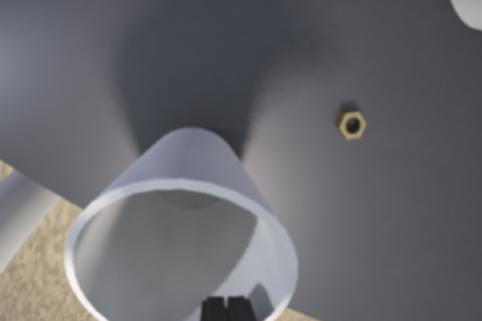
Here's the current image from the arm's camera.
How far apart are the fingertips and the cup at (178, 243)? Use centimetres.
about 6.1 centimeters

